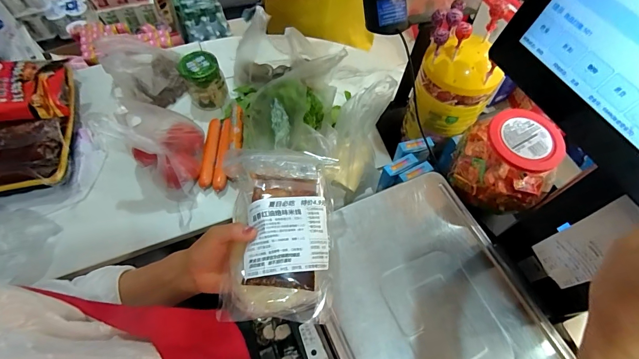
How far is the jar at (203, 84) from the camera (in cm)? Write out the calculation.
Opposite edges: (191, 51), (217, 109)
True size ≈ 14.8 cm
Size in pixels = sqrt((217 - 191)^2 + (109 - 51)^2) = 64 px
Focal length ≈ 340 px
Depth = focal length * true size / size in pixels = 340 * 14.8 / 64 = 78.6 cm
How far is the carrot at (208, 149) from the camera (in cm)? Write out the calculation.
Opposite edges: (217, 118), (203, 188)
True size ≈ 15.7 cm
Size in pixels = sqrt((217 - 203)^2 + (188 - 118)^2) = 71 px
Depth = focal length * true size / size in pixels = 340 * 15.7 / 71 = 75.2 cm
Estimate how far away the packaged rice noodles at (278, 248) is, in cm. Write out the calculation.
Opposite edges: (282, 149), (277, 318)
True size ≈ 18.2 cm
Size in pixels = sqrt((282 - 277)^2 + (318 - 149)^2) = 169 px
Depth = focal length * true size / size in pixels = 340 * 18.2 / 169 = 36.6 cm
